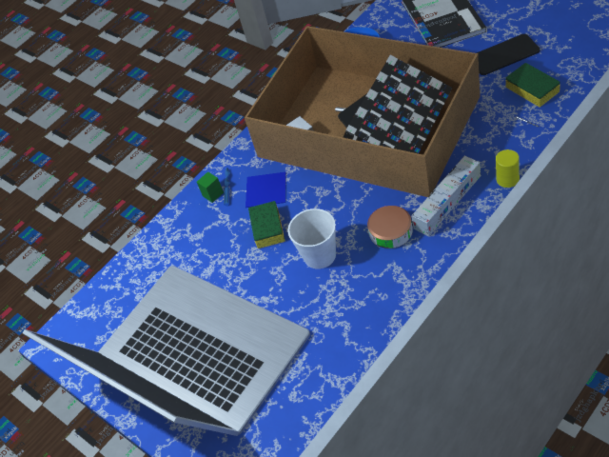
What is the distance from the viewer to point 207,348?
161.6 centimetres

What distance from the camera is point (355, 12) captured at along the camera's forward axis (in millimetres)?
3461

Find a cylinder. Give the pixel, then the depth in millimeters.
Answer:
[507, 168], 1689 millimeters

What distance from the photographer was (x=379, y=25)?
83.36 inches

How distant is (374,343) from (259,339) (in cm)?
21.1

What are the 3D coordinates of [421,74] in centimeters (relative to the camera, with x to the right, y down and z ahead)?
(24.6, -32.4, 185.4)

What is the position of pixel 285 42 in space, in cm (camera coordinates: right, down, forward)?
(-7.2, -72.5, 342.9)

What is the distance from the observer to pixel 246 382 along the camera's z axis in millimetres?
1556

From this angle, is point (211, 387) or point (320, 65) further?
point (320, 65)

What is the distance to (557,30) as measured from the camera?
1985 millimetres

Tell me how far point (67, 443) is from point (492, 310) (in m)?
1.507

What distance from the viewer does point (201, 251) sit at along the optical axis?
178.1 cm

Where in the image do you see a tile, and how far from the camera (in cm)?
(265,188), 185.1 cm

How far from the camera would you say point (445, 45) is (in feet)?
6.646

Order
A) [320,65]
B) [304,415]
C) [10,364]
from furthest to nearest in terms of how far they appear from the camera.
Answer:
[10,364] → [320,65] → [304,415]

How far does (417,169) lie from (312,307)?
13.26 inches

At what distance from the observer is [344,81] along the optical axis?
2012 mm

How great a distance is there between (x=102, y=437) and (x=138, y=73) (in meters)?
1.563

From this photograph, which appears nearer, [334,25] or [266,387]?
[266,387]
